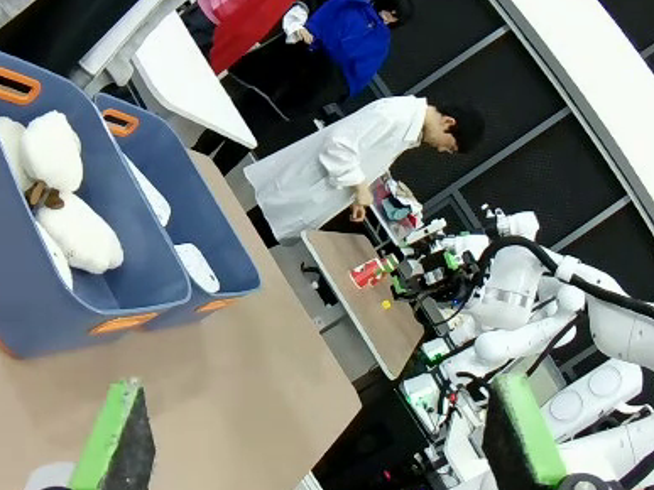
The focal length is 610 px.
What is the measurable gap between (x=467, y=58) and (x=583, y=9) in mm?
907

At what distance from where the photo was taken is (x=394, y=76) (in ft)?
14.080

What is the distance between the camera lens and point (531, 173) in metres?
3.906

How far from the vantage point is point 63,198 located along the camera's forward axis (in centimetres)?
54.5

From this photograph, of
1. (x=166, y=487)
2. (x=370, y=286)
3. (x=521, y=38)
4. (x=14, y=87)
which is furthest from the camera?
(x=521, y=38)

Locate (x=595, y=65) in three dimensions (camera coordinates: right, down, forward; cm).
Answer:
(177.4, -117.5, 366.0)

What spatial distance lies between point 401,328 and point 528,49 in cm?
238.8

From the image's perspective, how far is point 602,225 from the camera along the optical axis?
3718 millimetres

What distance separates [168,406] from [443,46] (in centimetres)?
403.7

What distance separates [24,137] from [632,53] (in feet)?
13.142

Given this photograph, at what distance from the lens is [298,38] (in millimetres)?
3996

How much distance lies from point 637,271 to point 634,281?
0.070 metres

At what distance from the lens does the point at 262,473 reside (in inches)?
26.97

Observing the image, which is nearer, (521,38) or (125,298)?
(125,298)

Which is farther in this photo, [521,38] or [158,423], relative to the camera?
[521,38]

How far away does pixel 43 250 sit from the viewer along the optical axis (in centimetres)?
41.3

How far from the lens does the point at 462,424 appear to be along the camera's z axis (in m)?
2.406

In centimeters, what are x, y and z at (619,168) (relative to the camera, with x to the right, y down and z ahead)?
(187.6, -48.3, 361.4)

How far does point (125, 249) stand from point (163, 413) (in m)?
0.175

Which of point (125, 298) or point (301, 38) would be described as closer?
point (125, 298)

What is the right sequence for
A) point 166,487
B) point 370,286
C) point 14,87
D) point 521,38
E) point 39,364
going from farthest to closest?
point 521,38 > point 370,286 > point 14,87 > point 166,487 > point 39,364

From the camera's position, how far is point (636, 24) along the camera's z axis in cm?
358.3

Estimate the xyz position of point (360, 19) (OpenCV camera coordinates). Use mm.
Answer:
(228, -1505, 3908)
